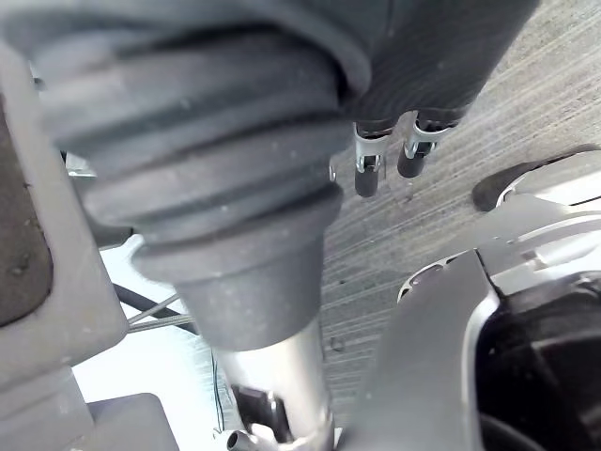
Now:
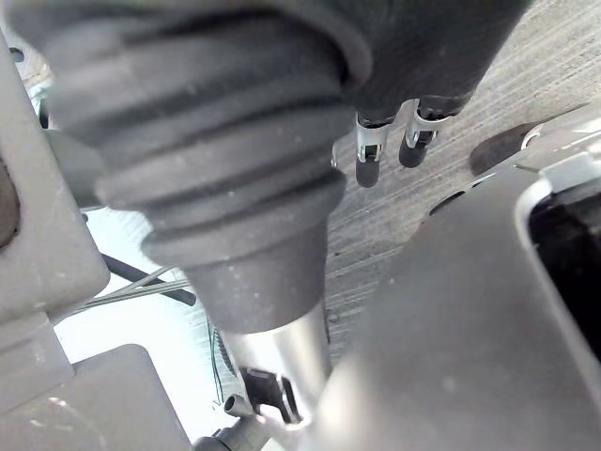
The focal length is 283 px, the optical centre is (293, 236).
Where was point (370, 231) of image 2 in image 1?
[375, 261]
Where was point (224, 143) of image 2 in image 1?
moved
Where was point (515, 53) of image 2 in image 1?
[513, 96]
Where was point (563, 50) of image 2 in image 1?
[561, 94]
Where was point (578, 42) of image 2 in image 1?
[575, 87]
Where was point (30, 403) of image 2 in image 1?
out of view
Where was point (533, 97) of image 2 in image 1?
[533, 137]
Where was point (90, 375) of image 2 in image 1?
[108, 426]
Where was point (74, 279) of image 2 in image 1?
[97, 333]
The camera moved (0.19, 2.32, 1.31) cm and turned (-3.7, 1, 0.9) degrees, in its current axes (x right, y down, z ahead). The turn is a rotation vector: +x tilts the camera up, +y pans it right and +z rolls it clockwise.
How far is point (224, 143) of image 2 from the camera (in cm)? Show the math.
Match in image 1: it moved, so can't triangulate
Depth: about 4.6 cm
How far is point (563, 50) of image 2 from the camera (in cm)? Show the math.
Match in image 1: (561, 94)
Lens distortion: too large to triangulate
Depth: about 41.1 cm
